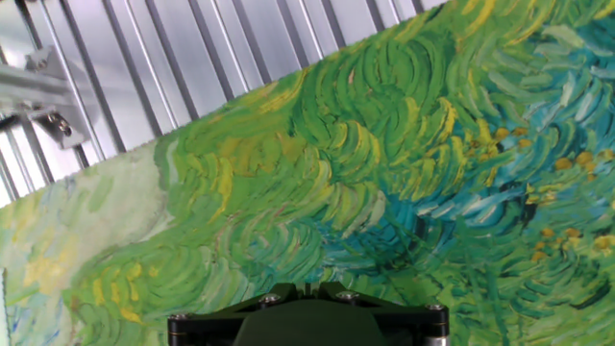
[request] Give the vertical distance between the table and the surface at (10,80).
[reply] 69 millimeters
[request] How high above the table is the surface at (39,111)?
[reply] 26 millimeters
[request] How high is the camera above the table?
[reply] 412 millimeters
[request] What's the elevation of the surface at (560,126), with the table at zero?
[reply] 0 millimeters
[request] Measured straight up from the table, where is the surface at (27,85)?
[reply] 51 millimeters
